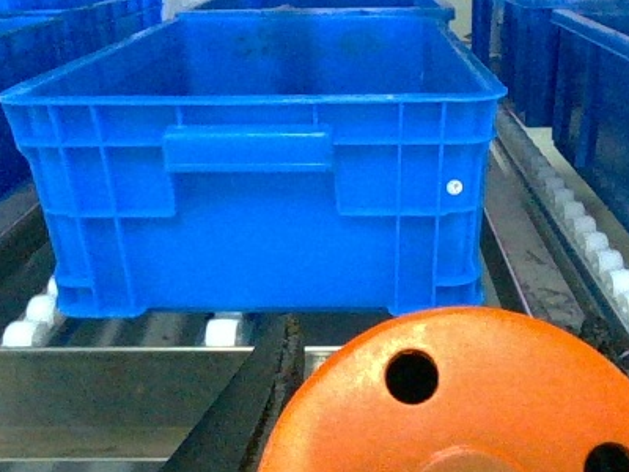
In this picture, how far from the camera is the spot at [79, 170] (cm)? 41.7 centimeters
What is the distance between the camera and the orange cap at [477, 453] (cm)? 6.4 centimeters
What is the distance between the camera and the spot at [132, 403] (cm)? 45.2 centimeters
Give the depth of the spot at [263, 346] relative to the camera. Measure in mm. 95 millimeters
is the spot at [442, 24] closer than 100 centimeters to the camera yes
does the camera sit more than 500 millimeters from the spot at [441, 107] no
